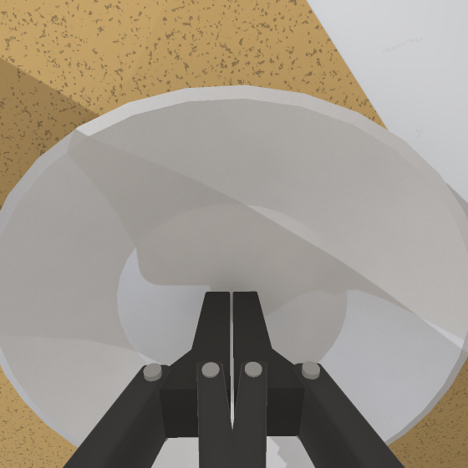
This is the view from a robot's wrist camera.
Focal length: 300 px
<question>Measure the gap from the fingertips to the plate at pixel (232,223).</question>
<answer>3.6 centimetres.</answer>
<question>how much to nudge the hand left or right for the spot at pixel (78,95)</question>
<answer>Left by 4.9 centimetres.</answer>
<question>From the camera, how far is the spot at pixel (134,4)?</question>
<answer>8.7 centimetres.</answer>
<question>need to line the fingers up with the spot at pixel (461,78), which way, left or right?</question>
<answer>Right.</answer>
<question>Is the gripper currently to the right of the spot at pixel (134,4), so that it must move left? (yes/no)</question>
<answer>Yes.</answer>
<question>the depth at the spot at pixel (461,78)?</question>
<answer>9.6 centimetres.</answer>
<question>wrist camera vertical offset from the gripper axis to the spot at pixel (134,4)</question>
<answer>Up by 10.2 centimetres.</answer>
